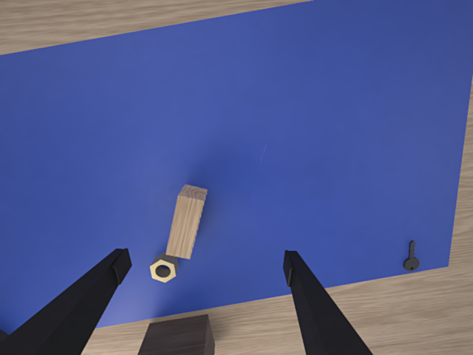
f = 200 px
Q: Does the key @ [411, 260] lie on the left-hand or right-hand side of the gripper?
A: right
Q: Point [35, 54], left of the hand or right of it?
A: left
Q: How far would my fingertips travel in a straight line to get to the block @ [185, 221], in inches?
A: 2.3 inches
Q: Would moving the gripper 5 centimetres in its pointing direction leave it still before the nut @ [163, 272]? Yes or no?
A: yes
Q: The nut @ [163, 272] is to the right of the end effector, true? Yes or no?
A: no
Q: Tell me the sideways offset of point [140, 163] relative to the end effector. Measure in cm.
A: left: 7.7 centimetres
